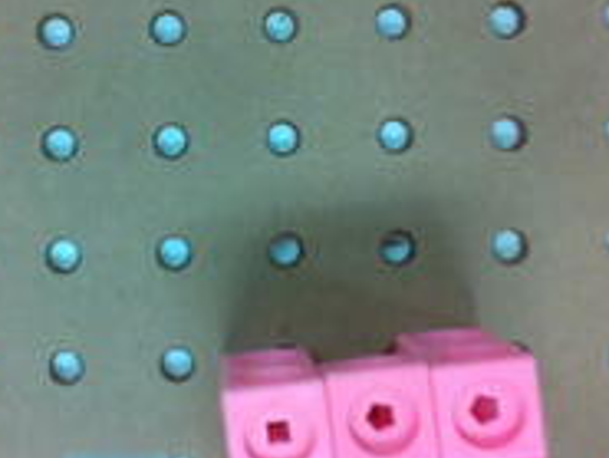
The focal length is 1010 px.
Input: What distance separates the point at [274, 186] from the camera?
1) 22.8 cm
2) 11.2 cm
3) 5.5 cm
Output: 1) 22.8 cm
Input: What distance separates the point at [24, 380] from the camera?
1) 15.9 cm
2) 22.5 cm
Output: 2) 22.5 cm
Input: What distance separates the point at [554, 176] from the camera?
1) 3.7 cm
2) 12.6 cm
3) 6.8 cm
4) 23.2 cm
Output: 4) 23.2 cm
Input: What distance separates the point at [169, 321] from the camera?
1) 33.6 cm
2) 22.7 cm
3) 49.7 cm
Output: 2) 22.7 cm
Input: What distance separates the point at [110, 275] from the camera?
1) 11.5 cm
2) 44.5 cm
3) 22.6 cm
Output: 3) 22.6 cm
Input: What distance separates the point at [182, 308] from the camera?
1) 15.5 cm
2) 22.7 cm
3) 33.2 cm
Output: 2) 22.7 cm
